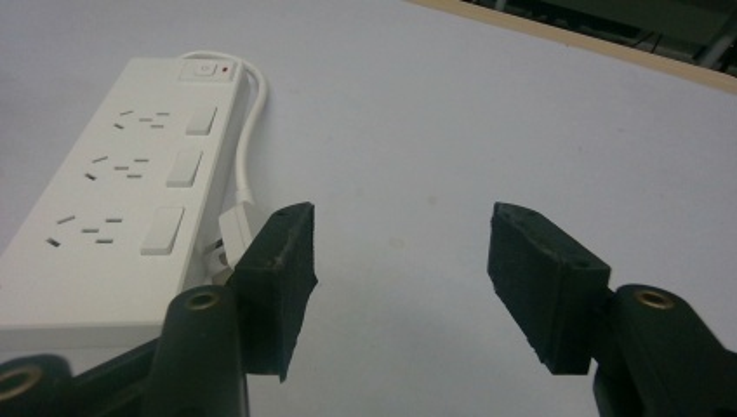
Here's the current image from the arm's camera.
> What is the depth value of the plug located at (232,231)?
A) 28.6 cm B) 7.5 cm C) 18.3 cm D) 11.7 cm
C)
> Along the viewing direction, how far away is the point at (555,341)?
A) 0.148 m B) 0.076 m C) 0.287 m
B)
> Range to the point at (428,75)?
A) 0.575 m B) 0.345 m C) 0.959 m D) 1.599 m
B)
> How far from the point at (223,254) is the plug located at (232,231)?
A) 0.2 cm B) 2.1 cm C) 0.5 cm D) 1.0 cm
B)
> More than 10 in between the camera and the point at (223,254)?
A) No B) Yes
A)
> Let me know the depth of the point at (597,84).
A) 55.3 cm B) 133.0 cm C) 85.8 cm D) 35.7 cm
D)
